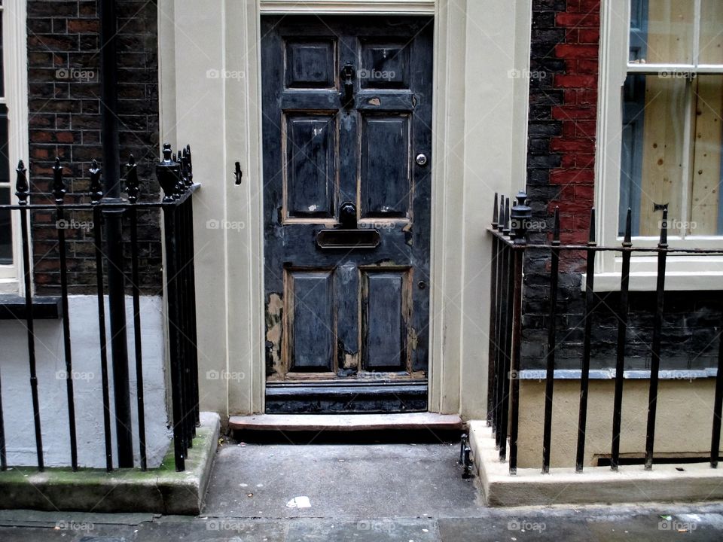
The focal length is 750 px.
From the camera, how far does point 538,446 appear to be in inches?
182

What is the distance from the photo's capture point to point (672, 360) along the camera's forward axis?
4645 millimetres

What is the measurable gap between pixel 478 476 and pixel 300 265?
5.33ft

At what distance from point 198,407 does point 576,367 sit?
2.30 meters

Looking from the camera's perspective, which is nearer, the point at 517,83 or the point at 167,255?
the point at 167,255

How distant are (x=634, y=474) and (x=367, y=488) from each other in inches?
53.5

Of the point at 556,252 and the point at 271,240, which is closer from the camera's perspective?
the point at 556,252

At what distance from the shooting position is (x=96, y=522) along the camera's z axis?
359 centimetres

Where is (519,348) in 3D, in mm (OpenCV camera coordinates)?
(758, 371, 3592)

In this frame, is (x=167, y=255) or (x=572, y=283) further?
(x=572, y=283)

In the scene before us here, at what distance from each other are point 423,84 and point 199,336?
2.00 meters

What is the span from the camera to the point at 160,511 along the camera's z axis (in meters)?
3.67

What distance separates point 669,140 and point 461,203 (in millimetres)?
1409

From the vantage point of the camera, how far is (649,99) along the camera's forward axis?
4.61m

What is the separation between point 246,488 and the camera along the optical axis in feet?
13.0

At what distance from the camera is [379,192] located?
4.57 metres

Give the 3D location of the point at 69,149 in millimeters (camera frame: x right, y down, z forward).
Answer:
(-1692, -705, 4332)

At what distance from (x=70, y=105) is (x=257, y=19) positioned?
3.89 feet

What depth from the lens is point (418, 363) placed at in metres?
4.70

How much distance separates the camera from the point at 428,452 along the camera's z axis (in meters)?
4.39

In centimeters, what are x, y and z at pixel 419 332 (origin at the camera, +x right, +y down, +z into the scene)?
(36, 38, 467)
